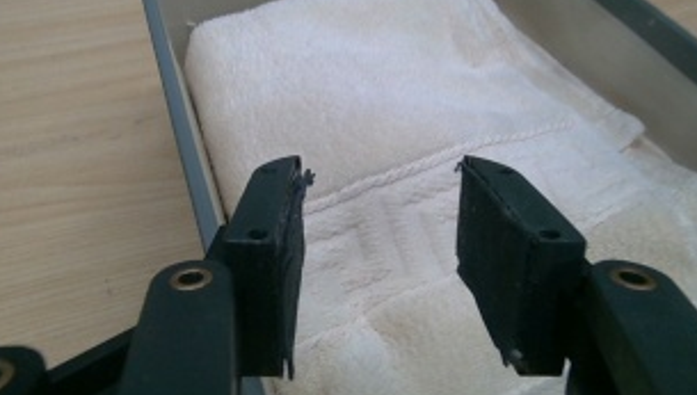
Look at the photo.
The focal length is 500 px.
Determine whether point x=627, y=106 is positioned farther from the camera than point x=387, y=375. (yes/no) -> yes
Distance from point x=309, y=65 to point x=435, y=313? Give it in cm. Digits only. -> 11.5
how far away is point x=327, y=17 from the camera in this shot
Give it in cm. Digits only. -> 23.2
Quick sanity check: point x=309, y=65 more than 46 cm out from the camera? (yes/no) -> no
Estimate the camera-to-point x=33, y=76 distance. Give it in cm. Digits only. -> 28.0
